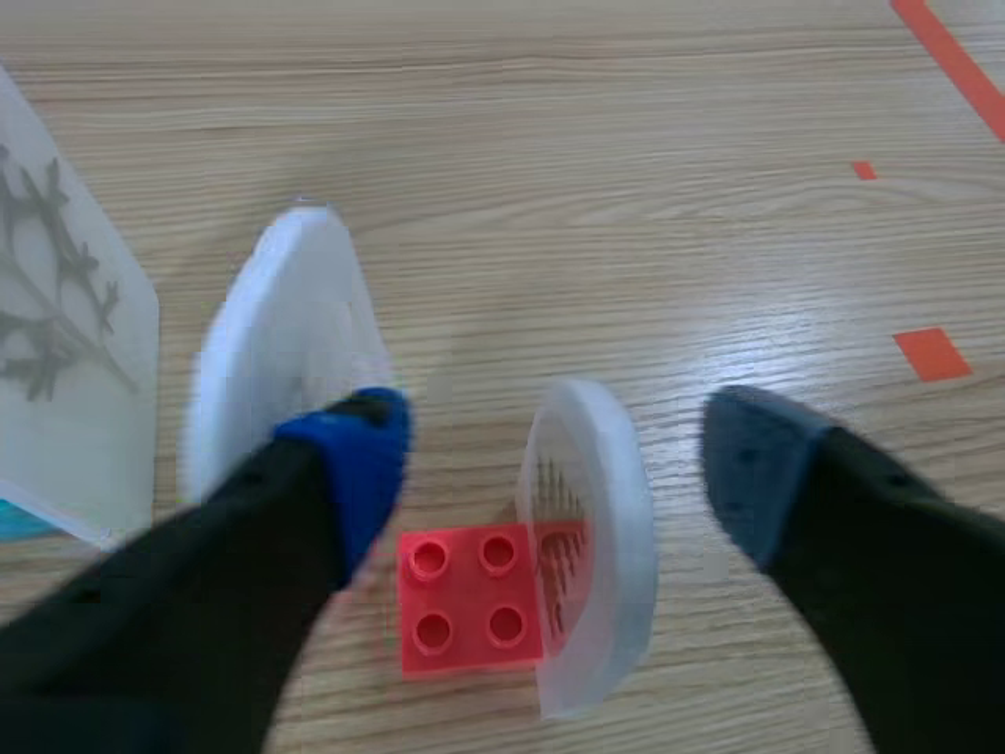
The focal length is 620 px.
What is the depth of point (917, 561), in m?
0.078
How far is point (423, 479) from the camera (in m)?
0.173
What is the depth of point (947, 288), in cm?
22.3
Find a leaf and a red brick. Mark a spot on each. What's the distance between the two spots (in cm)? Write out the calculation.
Leaf: at (65, 338), depth ≈ 13.2 cm
Red brick: at (462, 605), depth ≈ 13.5 cm
Difference in the image plane ≈ 10.4 cm
Depth difference = 13.5 - 13.2 = 0.3 cm
Distance = √(difference in the image plane² + depth difference²) = √(10.4² + 0.3²) = 10.4 cm
